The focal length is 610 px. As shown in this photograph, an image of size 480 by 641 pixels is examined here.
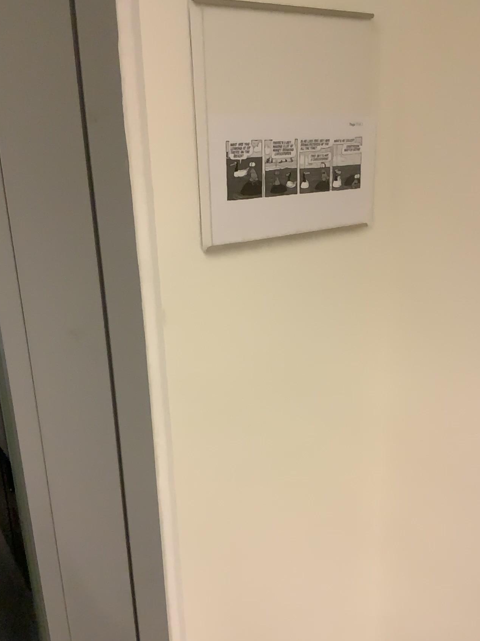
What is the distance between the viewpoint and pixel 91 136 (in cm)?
52

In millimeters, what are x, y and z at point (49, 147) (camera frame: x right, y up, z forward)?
(-158, 143, 501)

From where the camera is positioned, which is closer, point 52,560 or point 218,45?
point 218,45

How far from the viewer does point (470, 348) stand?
65cm

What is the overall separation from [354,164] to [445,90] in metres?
0.11

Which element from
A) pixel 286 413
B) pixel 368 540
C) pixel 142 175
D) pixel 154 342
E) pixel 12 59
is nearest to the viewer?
pixel 12 59

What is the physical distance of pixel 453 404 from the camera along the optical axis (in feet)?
2.23

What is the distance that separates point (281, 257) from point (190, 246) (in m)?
0.11

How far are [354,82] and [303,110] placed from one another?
8 cm

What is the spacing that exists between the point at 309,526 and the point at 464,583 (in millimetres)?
190

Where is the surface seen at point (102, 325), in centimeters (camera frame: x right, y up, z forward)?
(-13, 0, 56)

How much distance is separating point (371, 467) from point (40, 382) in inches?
17.7

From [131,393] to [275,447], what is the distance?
0.64 feet

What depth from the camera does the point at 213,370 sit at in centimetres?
62

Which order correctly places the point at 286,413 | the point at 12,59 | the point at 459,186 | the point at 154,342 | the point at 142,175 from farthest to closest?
the point at 286,413
the point at 459,186
the point at 154,342
the point at 142,175
the point at 12,59

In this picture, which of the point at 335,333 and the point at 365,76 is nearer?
the point at 365,76

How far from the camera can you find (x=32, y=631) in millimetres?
2074

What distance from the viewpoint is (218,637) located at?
714 millimetres

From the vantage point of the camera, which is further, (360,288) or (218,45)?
(360,288)

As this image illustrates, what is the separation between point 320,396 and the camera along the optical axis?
72cm

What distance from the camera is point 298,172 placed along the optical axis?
2.03 feet

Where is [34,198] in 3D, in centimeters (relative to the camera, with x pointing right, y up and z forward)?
(-17, 10, 51)

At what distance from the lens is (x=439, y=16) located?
0.61 m
